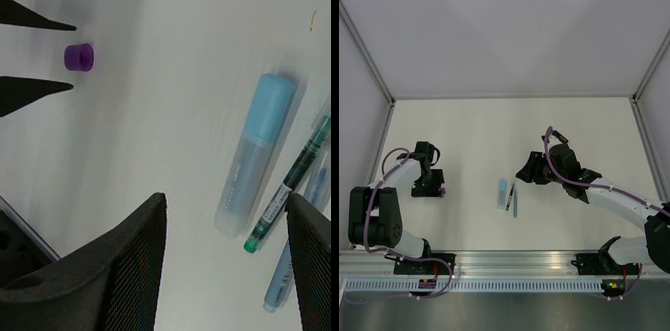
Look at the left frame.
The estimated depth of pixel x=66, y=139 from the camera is 46.3 cm.
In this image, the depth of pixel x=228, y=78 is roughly 29.9 cm.
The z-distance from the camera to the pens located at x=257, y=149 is 26.7 cm.
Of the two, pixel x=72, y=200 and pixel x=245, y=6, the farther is pixel x=72, y=200.
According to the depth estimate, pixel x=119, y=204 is 40.2 cm from the camera.
